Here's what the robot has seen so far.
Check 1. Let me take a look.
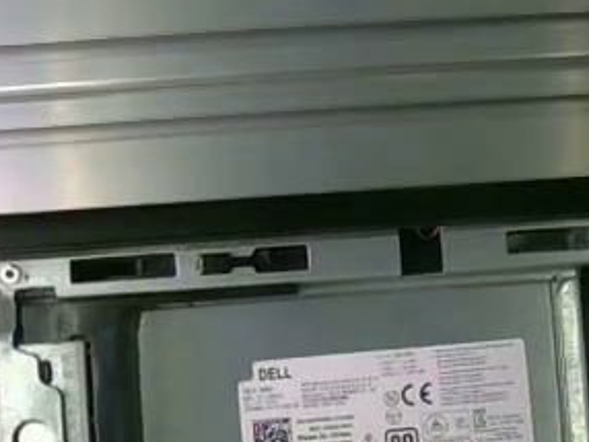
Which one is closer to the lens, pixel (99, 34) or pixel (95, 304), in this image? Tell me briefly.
Pixel (95, 304) is closest.
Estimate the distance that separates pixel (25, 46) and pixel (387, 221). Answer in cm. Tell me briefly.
~24.9 cm
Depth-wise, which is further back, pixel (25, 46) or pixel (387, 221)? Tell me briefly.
pixel (25, 46)
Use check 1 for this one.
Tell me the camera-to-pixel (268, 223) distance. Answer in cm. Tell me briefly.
21.0 cm, roughly.
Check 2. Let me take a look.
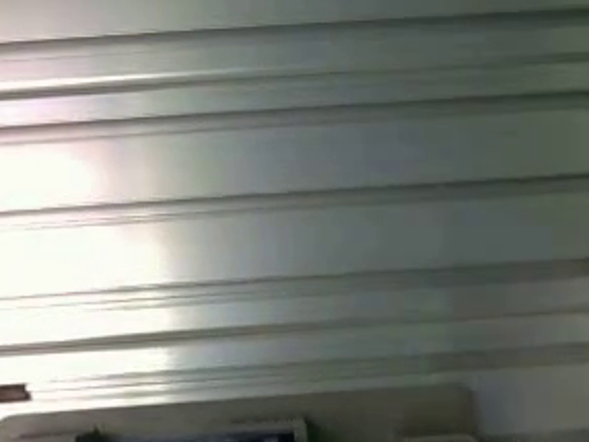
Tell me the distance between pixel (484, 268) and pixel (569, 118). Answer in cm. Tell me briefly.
I get 8.2 cm.
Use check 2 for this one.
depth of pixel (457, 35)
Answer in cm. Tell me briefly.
Roughly 40.0 cm from the viewpoint.
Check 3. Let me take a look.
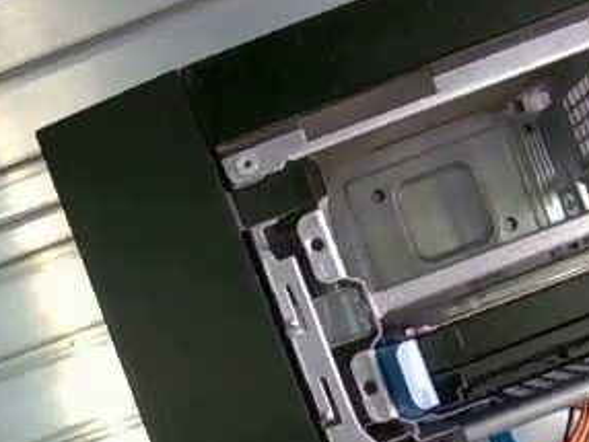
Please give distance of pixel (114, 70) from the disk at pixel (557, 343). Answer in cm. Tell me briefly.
Roughly 24.5 cm in a straight line.
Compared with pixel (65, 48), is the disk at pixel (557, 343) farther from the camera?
No.
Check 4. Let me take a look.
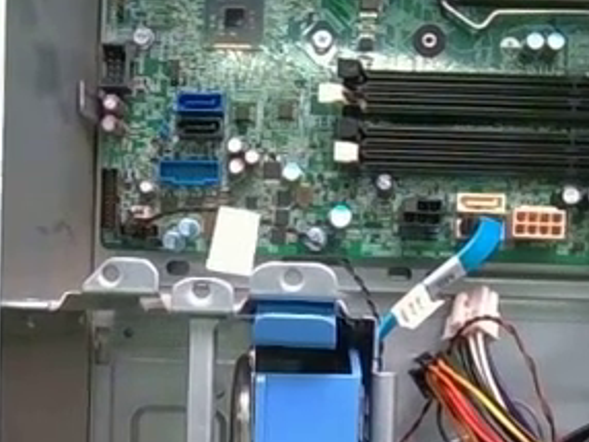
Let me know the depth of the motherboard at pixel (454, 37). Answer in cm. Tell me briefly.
31.7 cm from the camera.
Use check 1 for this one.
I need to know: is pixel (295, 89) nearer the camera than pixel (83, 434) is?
No.
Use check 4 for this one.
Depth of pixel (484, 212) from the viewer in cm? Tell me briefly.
Roughly 30.3 cm from the viewpoint.
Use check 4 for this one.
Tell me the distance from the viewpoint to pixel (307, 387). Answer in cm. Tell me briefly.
Its depth is about 16.2 cm.
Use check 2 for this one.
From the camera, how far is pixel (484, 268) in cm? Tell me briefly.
38.1 cm.
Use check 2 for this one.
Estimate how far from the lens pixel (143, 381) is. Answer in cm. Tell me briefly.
It's roughly 36.7 cm from the lens.
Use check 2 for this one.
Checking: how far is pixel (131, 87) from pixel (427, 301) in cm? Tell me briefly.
~17.1 cm
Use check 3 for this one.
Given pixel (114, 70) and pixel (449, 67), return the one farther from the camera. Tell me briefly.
Probably pixel (114, 70).
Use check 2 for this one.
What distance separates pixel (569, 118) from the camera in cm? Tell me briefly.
Maybe 39.5 cm.
